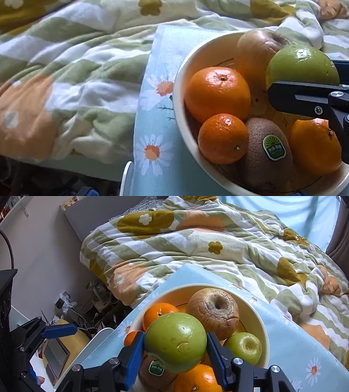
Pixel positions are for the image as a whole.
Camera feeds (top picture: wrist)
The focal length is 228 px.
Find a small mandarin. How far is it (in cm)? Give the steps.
Location: (223, 139)
Edges: (222, 113), (222, 165)
Apparent size = 165 - 113 = 52 px
True size: about 3.6 cm
Distance from the camera = focal length * true size / apparent size = 228 * 3.6 / 52 = 15.8 cm
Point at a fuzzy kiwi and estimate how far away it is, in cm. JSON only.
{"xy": [268, 159], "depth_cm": 16.0}
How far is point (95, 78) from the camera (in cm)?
42.8
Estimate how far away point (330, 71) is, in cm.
12.9
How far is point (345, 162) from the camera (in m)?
0.08
